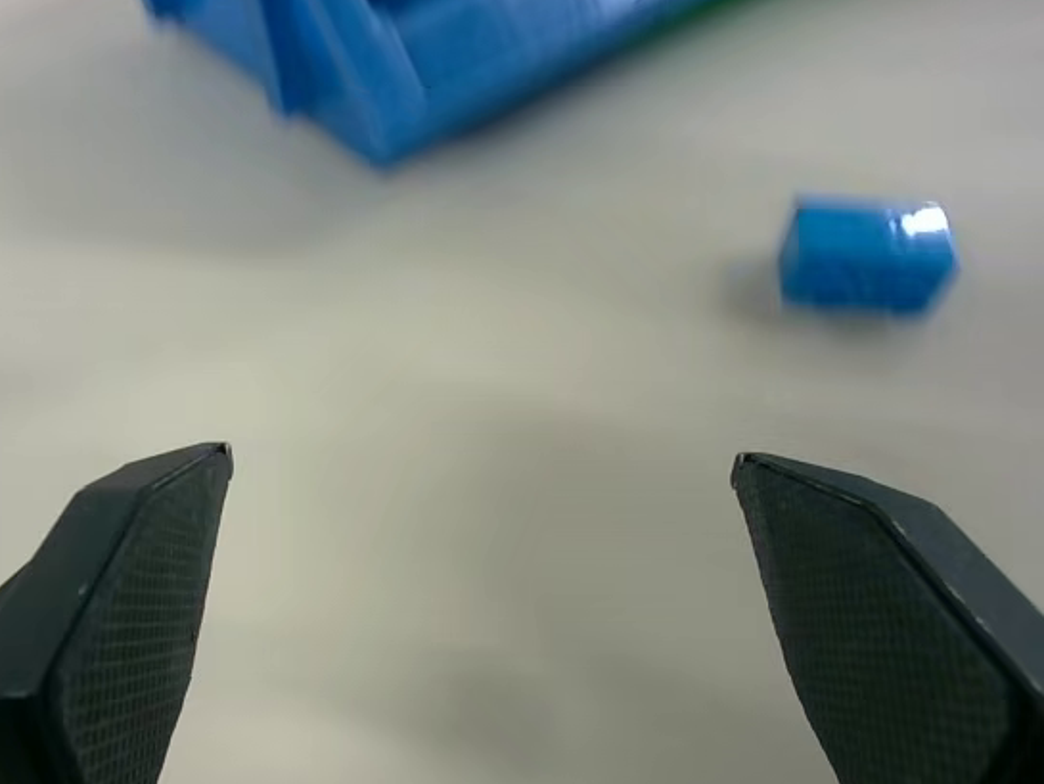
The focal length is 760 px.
1. How wide is the small blue studded block near (849, 255) from the gripper's point of view in inches?
Maybe 0.9 inches.
